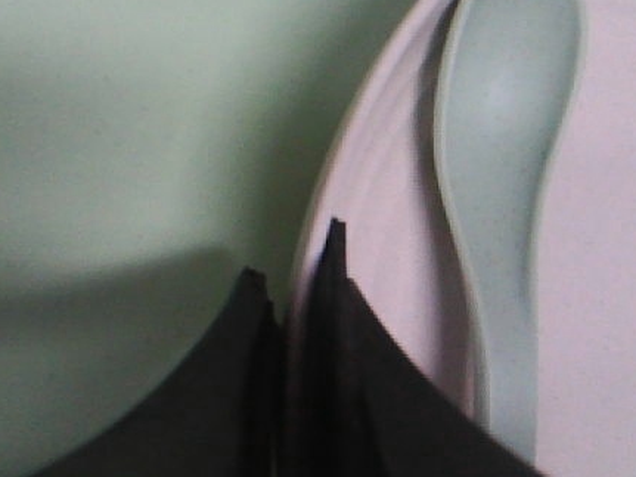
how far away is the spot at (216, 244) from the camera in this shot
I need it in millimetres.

Approximately 146 mm.

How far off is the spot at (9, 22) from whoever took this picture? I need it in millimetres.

Approximately 125 mm.

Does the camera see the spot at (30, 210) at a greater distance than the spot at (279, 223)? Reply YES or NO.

NO.

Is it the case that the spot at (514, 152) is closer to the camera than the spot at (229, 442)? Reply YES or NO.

NO.

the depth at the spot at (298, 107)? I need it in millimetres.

Approximately 163 mm.

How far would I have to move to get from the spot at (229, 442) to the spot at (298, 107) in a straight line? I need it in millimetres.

Approximately 101 mm.

